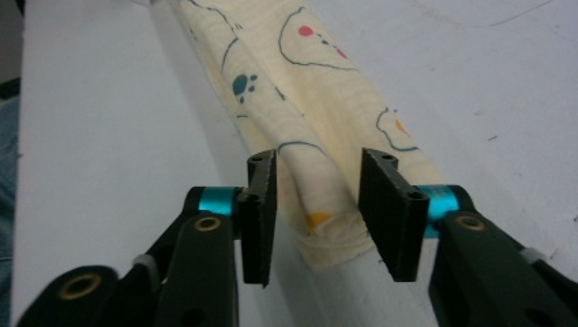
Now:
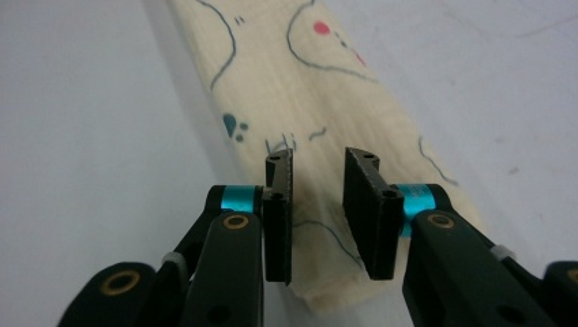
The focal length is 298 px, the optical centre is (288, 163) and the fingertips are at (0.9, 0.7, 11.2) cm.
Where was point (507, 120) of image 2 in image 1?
[485, 96]
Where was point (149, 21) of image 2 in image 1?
[163, 46]
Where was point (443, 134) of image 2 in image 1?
[426, 112]
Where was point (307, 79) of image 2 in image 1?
[292, 75]
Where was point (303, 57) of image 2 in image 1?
[289, 57]
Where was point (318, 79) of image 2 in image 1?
[299, 74]
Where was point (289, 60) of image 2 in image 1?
[279, 60]
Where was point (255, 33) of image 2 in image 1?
[253, 40]
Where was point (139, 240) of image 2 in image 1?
[153, 228]
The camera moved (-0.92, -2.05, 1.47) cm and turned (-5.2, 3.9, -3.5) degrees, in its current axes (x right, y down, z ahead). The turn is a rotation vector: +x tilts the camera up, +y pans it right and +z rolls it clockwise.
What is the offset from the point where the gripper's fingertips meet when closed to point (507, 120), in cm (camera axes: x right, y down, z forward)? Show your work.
Same point in image 1: (485, 96)
Lens distortion: small
Without the rotation = (485, 96) rotated by (5.2, -3.9, 3.5) degrees = (465, 82)
Shift in x = 465 - 507 = -42 px
Pixels from centre = 465 - 288 = 177 px
Depth = (focal length * move right - pixels from centre * move ahead) / shift = (298 * (-0.92) - 177 * 1.47) / (-42) = (-274.16 - 260.19) / (-42) = -534.35 / (-42) = 12.7 cm
Right of the camera ≈ 9.5 cm
Down from the camera ≈ -1.8 cm
Offset = (right, down, depth) - fingertips = (9.5, -1.8, 12.7) - (0.9, 0.7, 11.2) = (8.6, -2.5, 1.5) cm
If I closed now, would that point be between the fingertips? no
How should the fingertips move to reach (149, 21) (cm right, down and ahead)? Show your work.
Same point in image 1: (163, 46)
Lens distortion: small, but the point shifts too little to triangulate reliably
Depth ≈ 17.7 cm
Right of the camera ≈ -8.4 cm
Down from the camera ≈ -8.5 cm
Offset = (right, down, depth) - fingertips = (-8.4, -8.5, 17.7) - (0.9, 0.7, 11.2) = (-9.3, -9.2, 6.5) cm
If I closed now, would that point be between the fingertips? no
